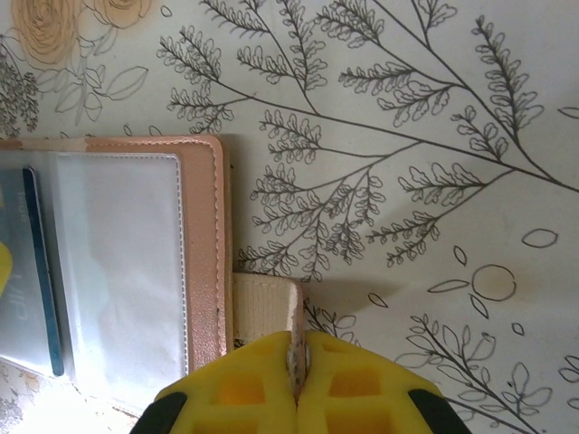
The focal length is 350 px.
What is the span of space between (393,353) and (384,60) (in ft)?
0.246

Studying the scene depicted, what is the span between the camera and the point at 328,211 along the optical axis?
0.095 metres

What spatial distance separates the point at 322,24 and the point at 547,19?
48 millimetres

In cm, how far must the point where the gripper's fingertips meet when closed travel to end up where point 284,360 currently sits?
1.9

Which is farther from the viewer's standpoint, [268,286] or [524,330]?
[268,286]

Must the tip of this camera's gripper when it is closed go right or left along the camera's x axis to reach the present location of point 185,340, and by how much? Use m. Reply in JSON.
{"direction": "left", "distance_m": 0.036}

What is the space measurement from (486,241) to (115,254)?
11.5 centimetres

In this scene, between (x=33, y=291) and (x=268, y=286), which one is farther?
(x=33, y=291)

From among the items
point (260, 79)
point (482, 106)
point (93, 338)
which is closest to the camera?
point (482, 106)

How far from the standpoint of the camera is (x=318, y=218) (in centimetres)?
9.7

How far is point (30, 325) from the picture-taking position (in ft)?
0.496

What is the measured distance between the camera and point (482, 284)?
82mm

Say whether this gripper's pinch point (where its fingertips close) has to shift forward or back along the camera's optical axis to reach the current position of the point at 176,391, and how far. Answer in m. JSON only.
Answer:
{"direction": "back", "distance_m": 0.029}

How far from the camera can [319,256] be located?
0.323 ft

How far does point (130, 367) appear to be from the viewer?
13.0cm

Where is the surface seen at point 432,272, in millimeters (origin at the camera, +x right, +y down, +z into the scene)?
(35, 14, 87)

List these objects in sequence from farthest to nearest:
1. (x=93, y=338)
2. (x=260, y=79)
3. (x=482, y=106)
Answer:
(x=93, y=338) > (x=260, y=79) > (x=482, y=106)

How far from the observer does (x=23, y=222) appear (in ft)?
0.463

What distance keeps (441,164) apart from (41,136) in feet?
0.495

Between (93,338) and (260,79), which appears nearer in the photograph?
(260,79)

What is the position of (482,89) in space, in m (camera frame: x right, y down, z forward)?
(0.041, -0.028, 0.076)

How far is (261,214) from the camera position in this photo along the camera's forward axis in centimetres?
10.4

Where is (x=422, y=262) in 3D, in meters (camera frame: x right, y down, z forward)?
(0.032, 0.011, 0.087)

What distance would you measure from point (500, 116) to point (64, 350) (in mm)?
176

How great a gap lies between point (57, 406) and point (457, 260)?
7.65 inches

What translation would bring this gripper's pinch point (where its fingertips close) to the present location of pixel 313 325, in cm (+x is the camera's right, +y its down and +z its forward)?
(0.5, -0.4, 1.0)

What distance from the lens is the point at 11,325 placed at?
15.9 cm
